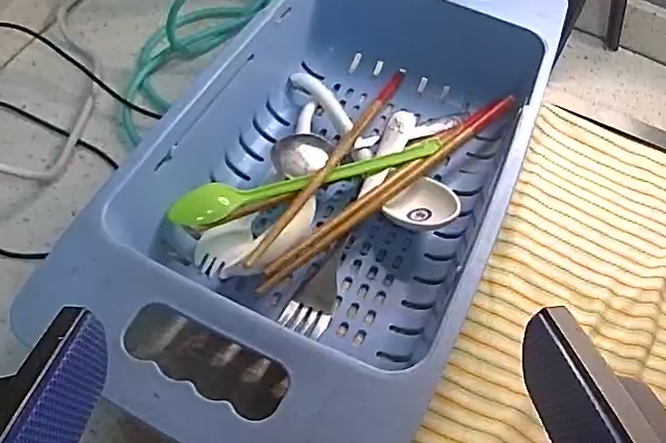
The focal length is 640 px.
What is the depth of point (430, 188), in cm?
37.8
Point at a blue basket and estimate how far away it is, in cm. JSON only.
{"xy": [317, 420], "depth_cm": 23.4}
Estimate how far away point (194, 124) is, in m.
0.35
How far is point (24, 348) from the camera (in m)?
0.32
